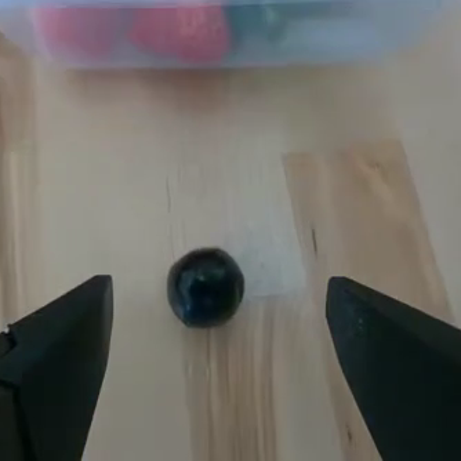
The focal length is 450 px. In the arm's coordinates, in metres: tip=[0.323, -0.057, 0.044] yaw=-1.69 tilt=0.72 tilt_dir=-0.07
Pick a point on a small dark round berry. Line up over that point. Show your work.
Small dark round berry: at (206, 279)
Spot straight below the gripper: (218, 312)
Gap right in the image ≈ -0.003 m
Gap up in the image ≈ 0.010 m
Image right, in the arm's axes = (cos(yaw), sin(yaw)) = (cos(-1.69), sin(-1.69)) = (-0.119, -0.993)
Image up, in the arm's axes = (-sin(yaw), cos(yaw)) = (0.993, -0.119)
Move = gap right × image right + gap up × image up = -0.003 × (-0.119, -0.993) + 0.010 × (0.993, -0.119) = (0.010, 0.002) m
Target = tip + move = (0.323, -0.057) + (0.010, 0.002) = (0.333, -0.055) m
Distance to move = √(0.010² + 0.002²) = 0.010 m
Lined up before moving (within 0.02 m)? 0.010 < 0.02, so yes
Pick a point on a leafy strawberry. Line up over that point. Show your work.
Leafy strawberry: at (181, 32)
Spot straight below the gripper: (218, 312)
Gap right in the image ≈ -0.010 m
Gap up in the image ≈ 0.084 m
Image right, in the arm's axes = (cos(yaw), sin(yaw)) = (cos(-1.69), sin(-1.69)) = (-0.119, -0.993)
Image up, in the arm's axes = (-sin(yaw), cos(yaw)) = (0.993, -0.119)
Move = gap right × image right + gap up × image up = -0.010 × (-0.119, -0.993) + 0.084 × (0.993, -0.119) = (0.085, 0.000) m
Target = tip + move = (0.323, -0.057) + (0.085, 0.000) = (0.408, -0.057) m
Distance to move = √(0.085² + 0.000²) = 0.085 m
Lined up before moving (within 0.02 m)? 0.085 ≥ 0.02, so no
